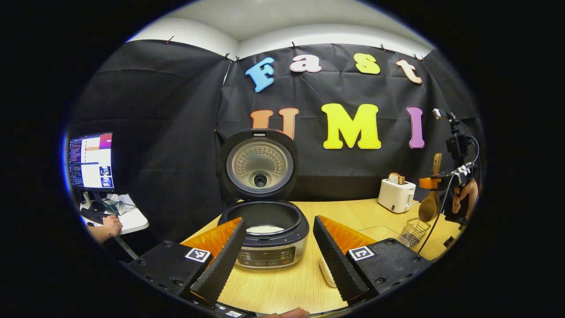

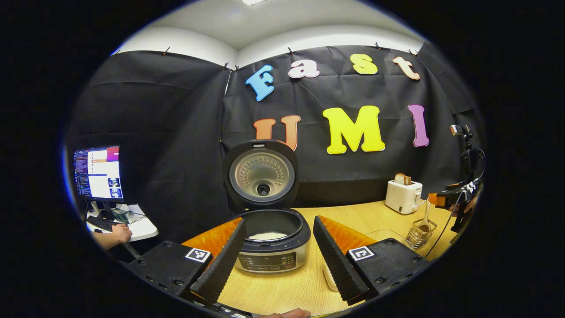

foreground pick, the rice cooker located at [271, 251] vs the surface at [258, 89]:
the rice cooker located at [271, 251]
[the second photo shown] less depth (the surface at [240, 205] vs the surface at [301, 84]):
the surface at [240, 205]
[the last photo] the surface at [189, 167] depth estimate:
78.8 centimeters
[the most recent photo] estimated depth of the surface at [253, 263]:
19.9 centimeters
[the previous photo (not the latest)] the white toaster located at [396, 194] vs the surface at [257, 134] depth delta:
14.3 centimeters
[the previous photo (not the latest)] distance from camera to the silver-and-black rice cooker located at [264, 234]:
23.2 centimeters
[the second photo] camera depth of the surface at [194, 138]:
81.6 centimeters
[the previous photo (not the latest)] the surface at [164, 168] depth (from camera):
64.0 centimeters
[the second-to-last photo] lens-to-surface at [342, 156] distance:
71.0 centimeters
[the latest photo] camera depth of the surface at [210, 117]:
89.9 centimeters
